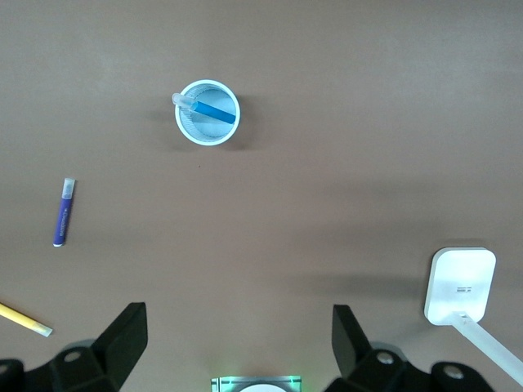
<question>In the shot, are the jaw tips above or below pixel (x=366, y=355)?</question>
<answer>above</answer>
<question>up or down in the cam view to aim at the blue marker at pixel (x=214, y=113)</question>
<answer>up</answer>
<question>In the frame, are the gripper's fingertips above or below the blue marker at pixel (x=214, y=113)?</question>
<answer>below</answer>
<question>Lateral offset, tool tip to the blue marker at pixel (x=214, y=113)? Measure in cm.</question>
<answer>6.1 left</answer>
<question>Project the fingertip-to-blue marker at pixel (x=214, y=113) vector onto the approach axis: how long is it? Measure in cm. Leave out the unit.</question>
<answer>34.1</answer>
